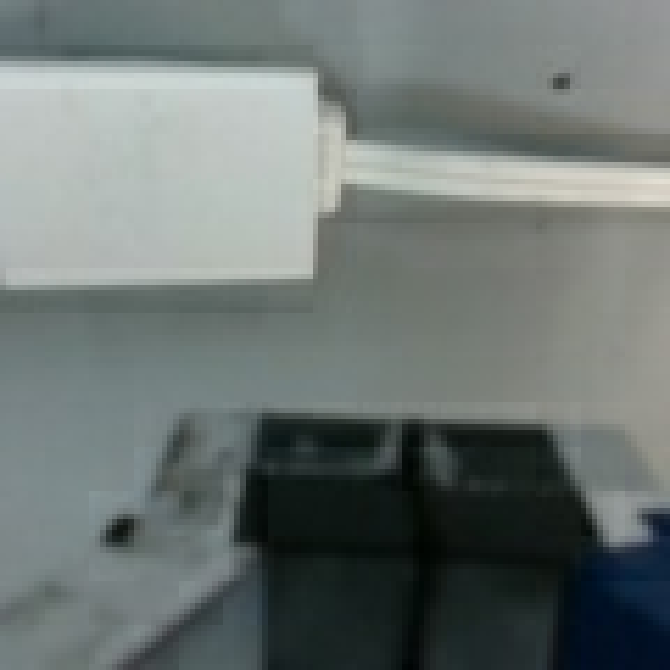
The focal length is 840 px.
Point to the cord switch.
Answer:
[153, 175]

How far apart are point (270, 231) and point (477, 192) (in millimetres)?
36

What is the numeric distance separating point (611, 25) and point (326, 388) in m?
0.080

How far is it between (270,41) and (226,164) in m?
0.029

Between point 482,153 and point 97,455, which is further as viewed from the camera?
point 97,455

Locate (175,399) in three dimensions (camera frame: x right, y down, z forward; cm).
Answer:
(-3.7, 0.7, 16.6)

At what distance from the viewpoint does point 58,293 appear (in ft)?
0.504

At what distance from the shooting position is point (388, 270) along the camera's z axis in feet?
0.502

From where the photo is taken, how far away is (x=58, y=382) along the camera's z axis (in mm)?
163

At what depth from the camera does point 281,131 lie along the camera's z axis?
0.365 feet

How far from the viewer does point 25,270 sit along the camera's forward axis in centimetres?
12.5

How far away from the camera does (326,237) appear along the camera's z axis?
149mm

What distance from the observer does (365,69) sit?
0.437 feet

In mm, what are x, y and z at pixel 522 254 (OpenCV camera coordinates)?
(29, -19, 152)

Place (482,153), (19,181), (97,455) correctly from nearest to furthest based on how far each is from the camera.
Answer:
1. (19,181)
2. (482,153)
3. (97,455)

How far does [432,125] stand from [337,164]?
0.063 feet

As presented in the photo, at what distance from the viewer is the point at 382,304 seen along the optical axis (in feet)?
0.513

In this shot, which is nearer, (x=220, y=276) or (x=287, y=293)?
(x=220, y=276)
